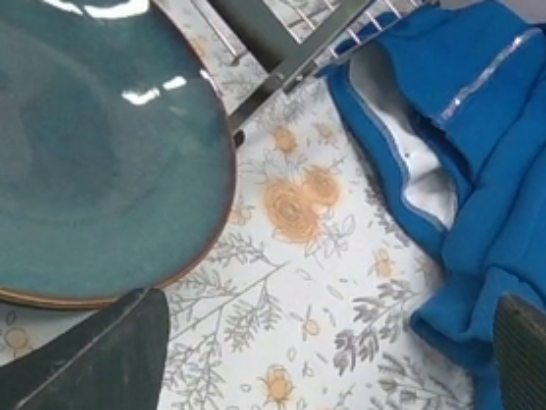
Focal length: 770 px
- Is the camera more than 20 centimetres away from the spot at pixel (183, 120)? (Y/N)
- Y
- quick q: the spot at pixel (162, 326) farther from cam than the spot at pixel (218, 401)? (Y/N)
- N
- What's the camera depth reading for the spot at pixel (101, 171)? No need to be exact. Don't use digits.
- thirty-seven centimetres
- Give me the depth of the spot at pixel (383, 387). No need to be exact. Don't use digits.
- forty-five centimetres
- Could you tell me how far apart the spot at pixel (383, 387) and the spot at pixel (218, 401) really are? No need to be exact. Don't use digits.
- twelve centimetres
